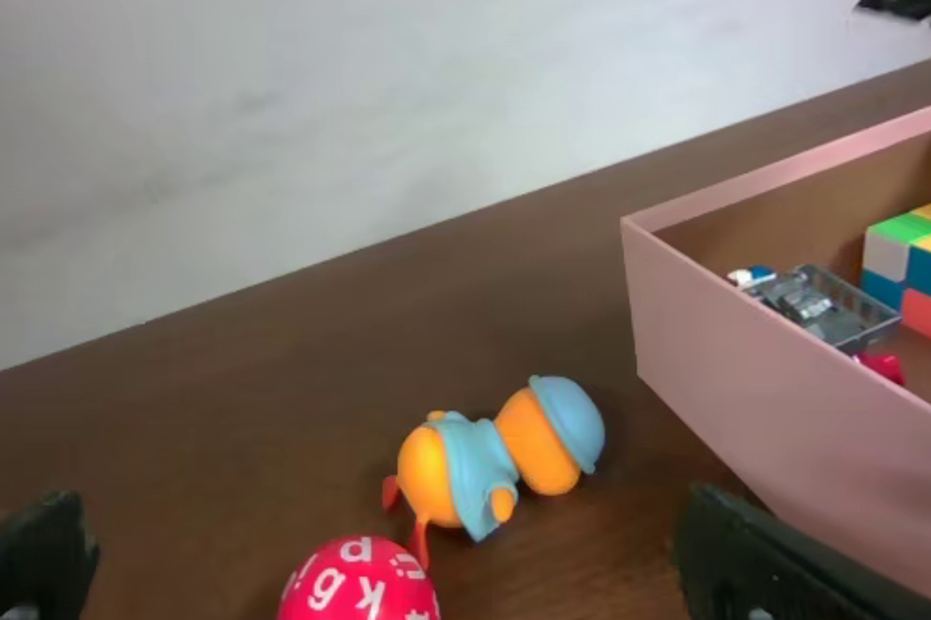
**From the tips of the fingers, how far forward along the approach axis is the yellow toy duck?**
155 mm.

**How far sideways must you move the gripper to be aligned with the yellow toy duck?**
Right 38 mm.

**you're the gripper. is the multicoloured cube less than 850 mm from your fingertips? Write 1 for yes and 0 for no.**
1

